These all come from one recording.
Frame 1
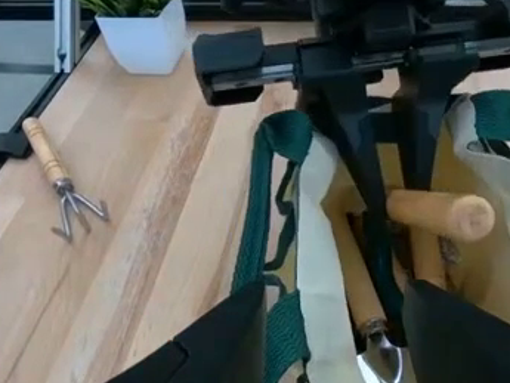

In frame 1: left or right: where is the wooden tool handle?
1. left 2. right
2. right
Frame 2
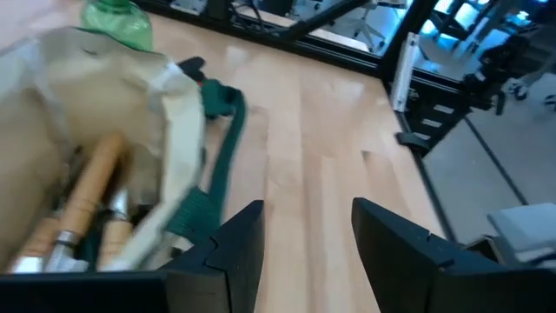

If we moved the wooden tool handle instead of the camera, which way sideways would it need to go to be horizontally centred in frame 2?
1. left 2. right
2. right
